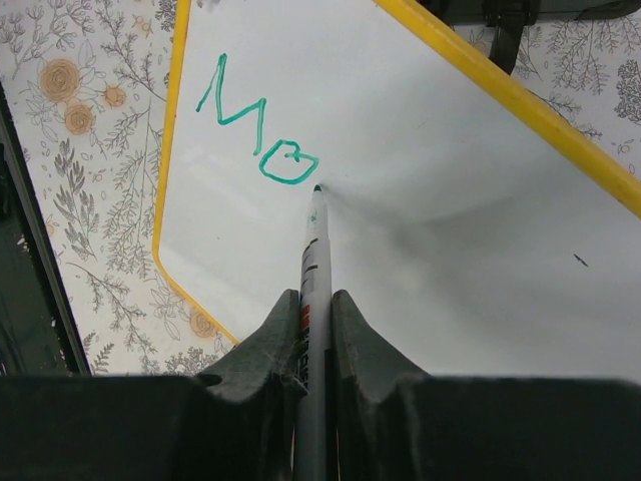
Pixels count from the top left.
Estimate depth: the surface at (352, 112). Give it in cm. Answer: Approximately 15.6 centimetres.
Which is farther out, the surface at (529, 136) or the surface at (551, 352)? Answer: The surface at (551, 352).
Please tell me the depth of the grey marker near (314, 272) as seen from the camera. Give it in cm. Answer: Approximately 14.0 centimetres.
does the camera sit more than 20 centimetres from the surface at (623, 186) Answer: No.
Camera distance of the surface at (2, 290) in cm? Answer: Approximately 38.9 centimetres.
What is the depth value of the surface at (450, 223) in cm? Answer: Approximately 16.0 centimetres.
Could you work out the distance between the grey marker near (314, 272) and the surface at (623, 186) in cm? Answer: Approximately 9.1 centimetres.
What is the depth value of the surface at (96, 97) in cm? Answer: Approximately 38.6 centimetres.
